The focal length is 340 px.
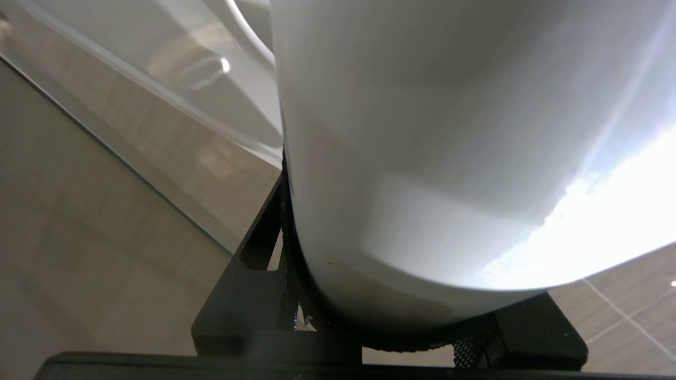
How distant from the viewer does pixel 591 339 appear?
0.331 metres

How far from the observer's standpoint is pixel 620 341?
0.322 m

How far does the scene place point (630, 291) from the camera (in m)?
0.316

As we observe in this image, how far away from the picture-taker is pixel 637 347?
0.318 m

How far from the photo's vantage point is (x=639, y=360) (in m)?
0.318

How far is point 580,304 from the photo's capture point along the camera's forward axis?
1.087 feet
